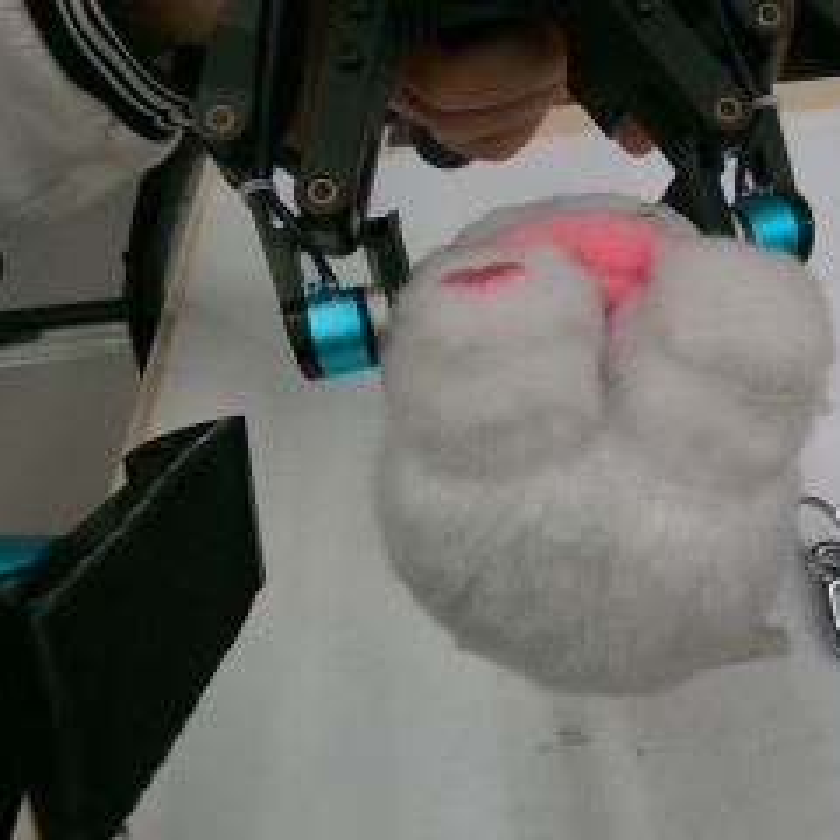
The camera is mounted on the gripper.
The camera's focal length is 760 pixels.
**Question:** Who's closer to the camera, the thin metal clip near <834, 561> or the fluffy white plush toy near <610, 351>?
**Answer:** the fluffy white plush toy

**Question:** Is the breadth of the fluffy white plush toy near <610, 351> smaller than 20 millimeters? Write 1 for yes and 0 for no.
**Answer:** 0

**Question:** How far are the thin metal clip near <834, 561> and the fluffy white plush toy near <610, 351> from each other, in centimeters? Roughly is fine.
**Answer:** approximately 25 centimeters

